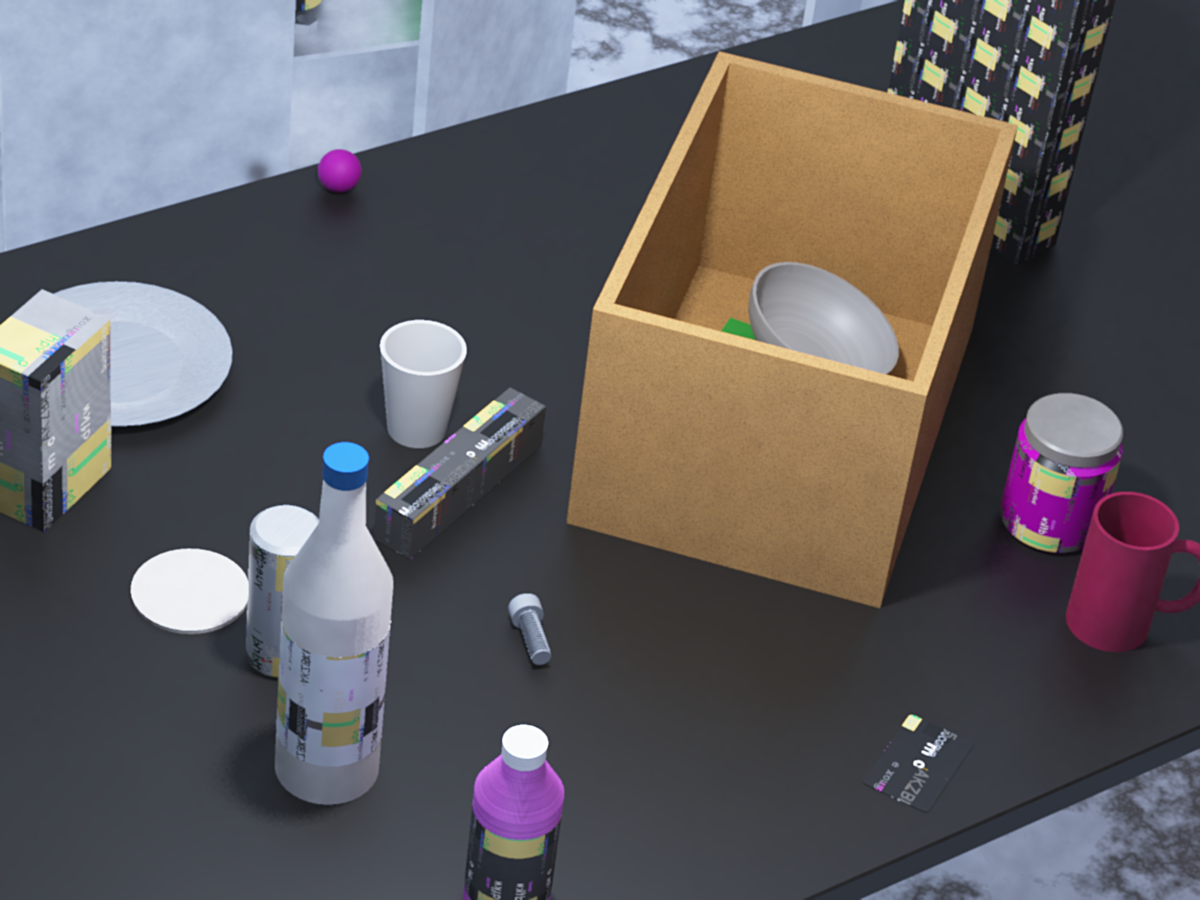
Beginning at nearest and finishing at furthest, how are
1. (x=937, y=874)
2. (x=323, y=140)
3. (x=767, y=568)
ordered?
(x=767, y=568) → (x=937, y=874) → (x=323, y=140)

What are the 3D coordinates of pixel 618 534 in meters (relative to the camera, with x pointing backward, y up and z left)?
(-2.518, -0.068, -0.015)

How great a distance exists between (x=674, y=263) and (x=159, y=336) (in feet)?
1.436

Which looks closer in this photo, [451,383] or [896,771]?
[896,771]

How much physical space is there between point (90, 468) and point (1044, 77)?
89.1cm

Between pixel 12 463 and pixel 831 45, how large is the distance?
3.395ft

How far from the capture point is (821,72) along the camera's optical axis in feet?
10.018

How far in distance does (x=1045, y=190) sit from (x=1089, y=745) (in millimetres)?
614

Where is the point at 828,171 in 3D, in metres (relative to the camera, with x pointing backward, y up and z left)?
(-2.694, 0.239, -0.196)

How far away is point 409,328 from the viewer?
100.88 inches

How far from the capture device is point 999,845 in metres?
3.442

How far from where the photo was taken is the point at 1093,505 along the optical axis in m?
2.524

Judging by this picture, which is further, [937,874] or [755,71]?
[937,874]

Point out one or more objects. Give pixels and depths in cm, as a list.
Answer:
- box (53, 407): 239.1 cm

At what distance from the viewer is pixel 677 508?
248.3 centimetres

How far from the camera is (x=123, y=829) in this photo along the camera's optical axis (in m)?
2.235

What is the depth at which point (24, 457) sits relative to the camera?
2417 millimetres

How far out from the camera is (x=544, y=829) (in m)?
2.140
